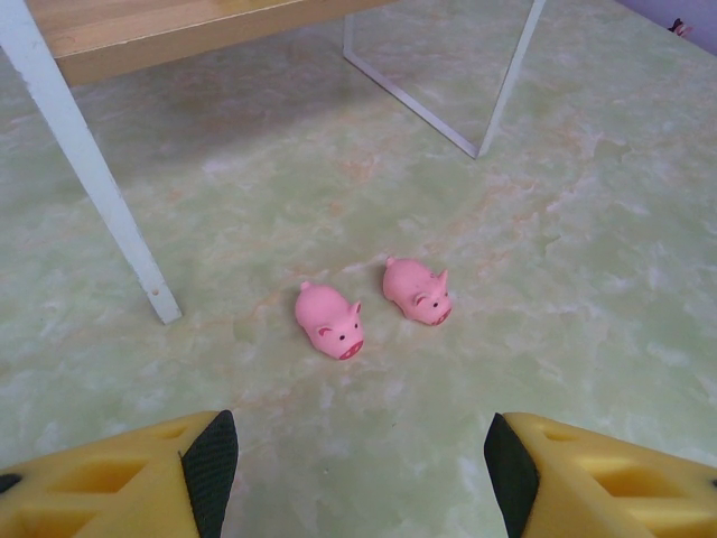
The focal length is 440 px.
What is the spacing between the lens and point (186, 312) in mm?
274

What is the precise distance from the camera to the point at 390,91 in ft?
1.44

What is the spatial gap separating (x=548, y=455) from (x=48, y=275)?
0.31 metres

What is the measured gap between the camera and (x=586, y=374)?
0.27 m

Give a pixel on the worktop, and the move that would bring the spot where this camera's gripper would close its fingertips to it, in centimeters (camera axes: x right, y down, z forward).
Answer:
(583, 224), offset (17.7, -6.5, 25.3)

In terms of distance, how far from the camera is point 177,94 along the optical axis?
16.17 inches

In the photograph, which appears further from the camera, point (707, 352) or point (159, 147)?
point (159, 147)

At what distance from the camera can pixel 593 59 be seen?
51.8cm

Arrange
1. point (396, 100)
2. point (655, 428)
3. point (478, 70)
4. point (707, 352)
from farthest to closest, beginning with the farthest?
point (478, 70) → point (396, 100) → point (707, 352) → point (655, 428)

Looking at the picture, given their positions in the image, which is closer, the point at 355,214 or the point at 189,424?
the point at 189,424

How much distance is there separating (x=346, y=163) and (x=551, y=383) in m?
0.23

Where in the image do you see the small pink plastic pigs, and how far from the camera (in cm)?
(328, 319), 24.9 cm

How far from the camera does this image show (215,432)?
0.269 ft

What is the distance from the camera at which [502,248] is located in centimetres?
32.6

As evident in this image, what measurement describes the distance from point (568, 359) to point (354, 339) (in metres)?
0.14

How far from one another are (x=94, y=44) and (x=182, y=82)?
300mm

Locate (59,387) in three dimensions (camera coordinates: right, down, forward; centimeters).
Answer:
(-16.4, 6.5, 23.9)

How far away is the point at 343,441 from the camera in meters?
0.23

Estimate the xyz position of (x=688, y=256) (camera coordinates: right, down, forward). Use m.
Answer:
(0.254, -0.010, 0.336)
